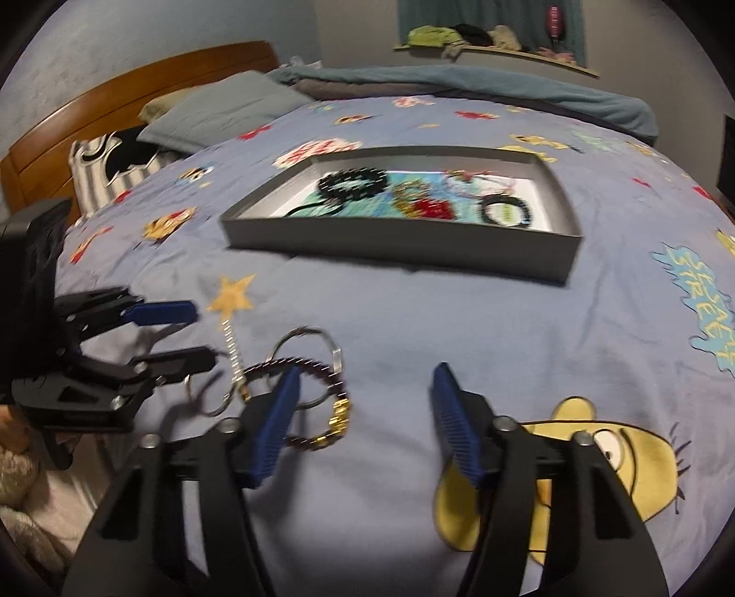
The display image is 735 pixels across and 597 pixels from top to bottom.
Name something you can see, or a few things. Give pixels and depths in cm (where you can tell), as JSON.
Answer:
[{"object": "tray", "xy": [404, 248], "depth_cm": 18.2}, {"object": "purple bracelet", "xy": [317, 404]}]

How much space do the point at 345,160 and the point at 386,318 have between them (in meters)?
0.271

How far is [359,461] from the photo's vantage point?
4.43 inches

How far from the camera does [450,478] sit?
0.096m

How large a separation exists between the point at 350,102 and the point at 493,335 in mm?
1070

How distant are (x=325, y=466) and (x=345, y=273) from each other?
0.406ft

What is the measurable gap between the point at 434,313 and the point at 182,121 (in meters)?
1.057

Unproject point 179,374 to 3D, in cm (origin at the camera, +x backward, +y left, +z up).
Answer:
(-12.7, 10.1, -4.0)

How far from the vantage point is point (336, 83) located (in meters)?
1.007

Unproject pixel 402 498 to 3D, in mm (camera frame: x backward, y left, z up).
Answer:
(-97, -16, -82)

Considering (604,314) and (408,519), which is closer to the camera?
(408,519)

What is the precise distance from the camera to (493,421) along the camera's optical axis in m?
0.076

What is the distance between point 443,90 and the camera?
0.883m

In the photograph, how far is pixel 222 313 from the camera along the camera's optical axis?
19.5cm

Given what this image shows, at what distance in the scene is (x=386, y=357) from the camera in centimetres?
14.3

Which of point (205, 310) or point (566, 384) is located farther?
point (205, 310)

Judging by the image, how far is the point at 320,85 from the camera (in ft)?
3.373
